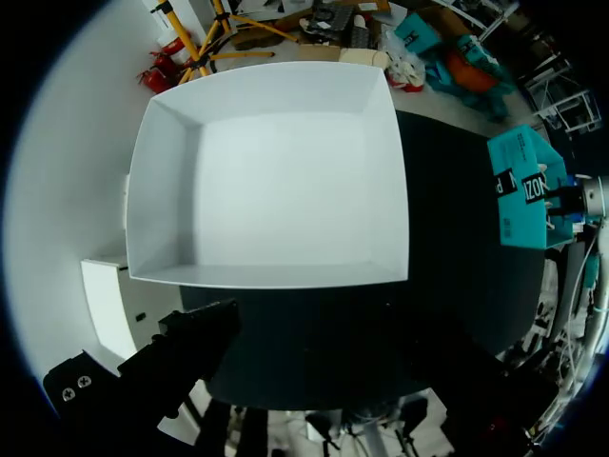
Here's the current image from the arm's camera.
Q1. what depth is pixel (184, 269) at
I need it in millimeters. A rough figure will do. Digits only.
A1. 287

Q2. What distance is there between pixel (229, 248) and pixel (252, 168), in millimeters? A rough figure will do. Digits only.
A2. 151

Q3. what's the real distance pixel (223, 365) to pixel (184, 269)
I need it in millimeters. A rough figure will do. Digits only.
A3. 237

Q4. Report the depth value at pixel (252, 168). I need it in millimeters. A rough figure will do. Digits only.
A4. 340

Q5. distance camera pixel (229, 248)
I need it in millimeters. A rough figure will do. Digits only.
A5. 342

